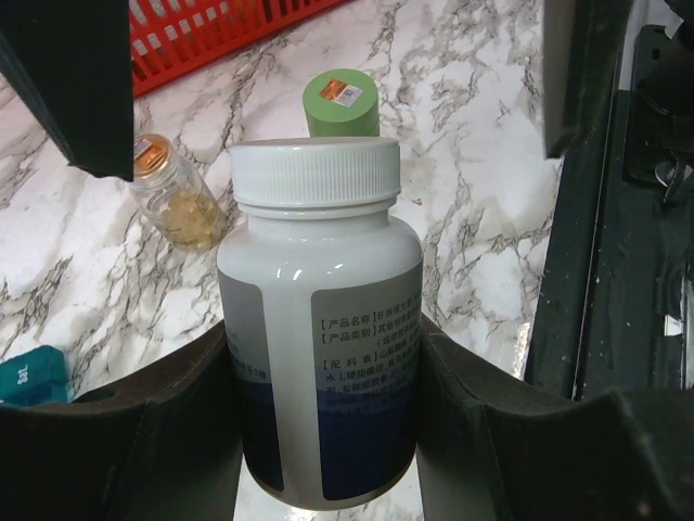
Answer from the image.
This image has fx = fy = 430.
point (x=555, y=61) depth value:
6.8 cm
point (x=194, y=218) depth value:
32.2 cm
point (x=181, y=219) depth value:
31.6 cm
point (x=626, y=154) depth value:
36.0 cm
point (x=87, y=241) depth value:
36.9 cm
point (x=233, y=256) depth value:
9.1 cm
